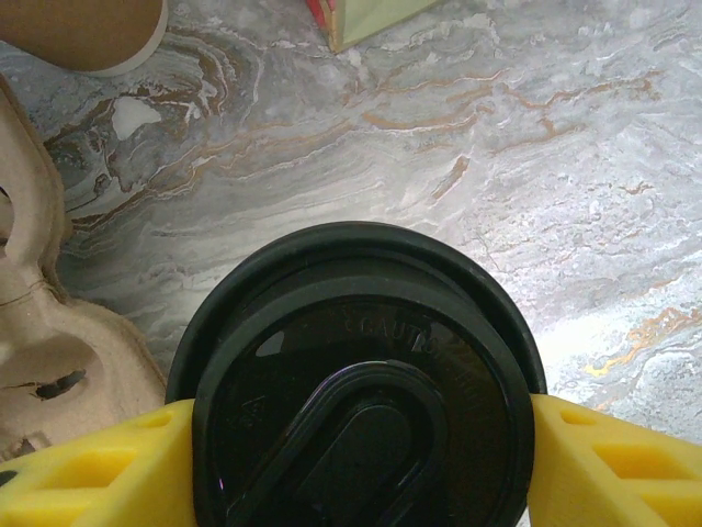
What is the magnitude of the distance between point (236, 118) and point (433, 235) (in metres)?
0.106

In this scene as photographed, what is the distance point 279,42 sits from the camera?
0.644 ft

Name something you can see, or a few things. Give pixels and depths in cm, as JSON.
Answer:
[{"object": "takeout coffee", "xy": [362, 407], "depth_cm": 8.2}]

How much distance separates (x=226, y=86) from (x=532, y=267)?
0.165m

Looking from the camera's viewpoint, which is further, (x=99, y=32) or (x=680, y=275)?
(x=680, y=275)

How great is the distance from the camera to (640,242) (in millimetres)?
205

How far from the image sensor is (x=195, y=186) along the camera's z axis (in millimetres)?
196

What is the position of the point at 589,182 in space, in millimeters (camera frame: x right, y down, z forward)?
(111, -39, 203)

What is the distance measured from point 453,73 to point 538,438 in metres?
0.170

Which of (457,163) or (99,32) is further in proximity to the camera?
(457,163)

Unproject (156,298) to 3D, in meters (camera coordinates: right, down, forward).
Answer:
(-0.092, 0.016, 0.196)

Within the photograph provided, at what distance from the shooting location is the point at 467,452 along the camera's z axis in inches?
3.41

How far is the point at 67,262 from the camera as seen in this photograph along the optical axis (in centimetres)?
19.4

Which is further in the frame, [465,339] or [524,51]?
[524,51]

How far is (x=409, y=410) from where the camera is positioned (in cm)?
8.4

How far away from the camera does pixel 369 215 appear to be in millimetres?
200

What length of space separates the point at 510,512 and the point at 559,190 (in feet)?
0.515

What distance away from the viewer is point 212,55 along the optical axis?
19.5 centimetres
